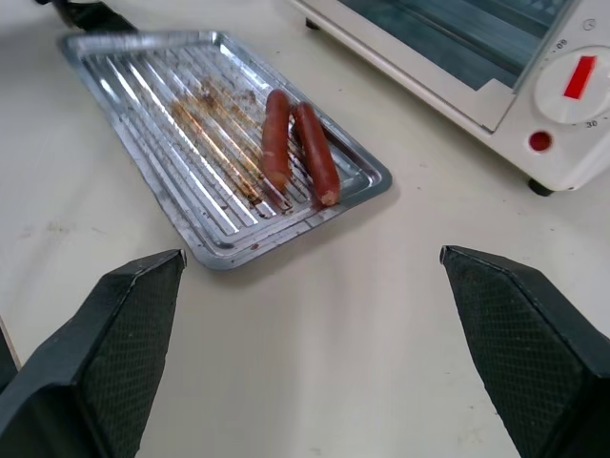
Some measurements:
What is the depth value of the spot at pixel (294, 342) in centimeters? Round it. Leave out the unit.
19

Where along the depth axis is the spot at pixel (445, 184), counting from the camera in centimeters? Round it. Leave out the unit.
28

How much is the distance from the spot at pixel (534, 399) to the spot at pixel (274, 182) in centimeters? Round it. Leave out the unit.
20

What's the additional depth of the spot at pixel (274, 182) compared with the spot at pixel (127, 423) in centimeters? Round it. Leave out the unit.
18

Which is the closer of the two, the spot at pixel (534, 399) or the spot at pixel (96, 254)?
spot at pixel (534, 399)

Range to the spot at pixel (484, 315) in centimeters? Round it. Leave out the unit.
8

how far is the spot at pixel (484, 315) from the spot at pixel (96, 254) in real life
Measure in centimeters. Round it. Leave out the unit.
20

